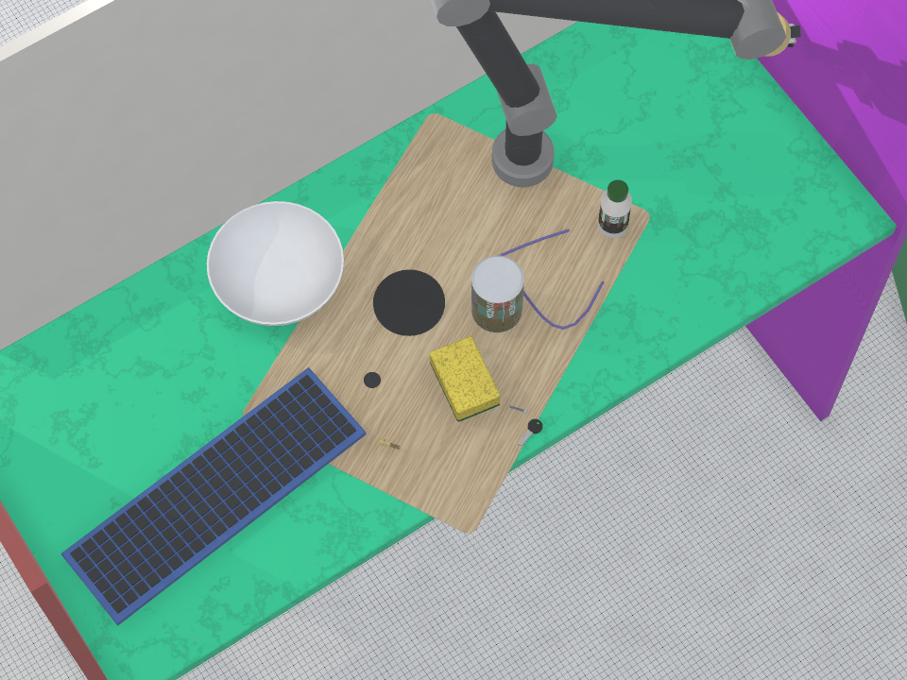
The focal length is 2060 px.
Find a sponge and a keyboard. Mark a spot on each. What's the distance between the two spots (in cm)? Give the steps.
Sponge: at (465, 379), depth ≈ 290.9 cm
Keyboard: at (213, 496), depth ≈ 286.1 cm
Difference across the image ≈ 38.6 cm
Depth difference = 290.9 − 286.1 = 4.8 cm
Straight-line distance = √(difference across the image² + depth difference²) = √(38.6² + 4.8²) = 38.9 cm
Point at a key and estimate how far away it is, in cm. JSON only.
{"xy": [531, 430], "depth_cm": 291.3}
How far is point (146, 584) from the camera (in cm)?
281.3
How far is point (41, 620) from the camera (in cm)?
359.3
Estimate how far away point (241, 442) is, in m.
2.893
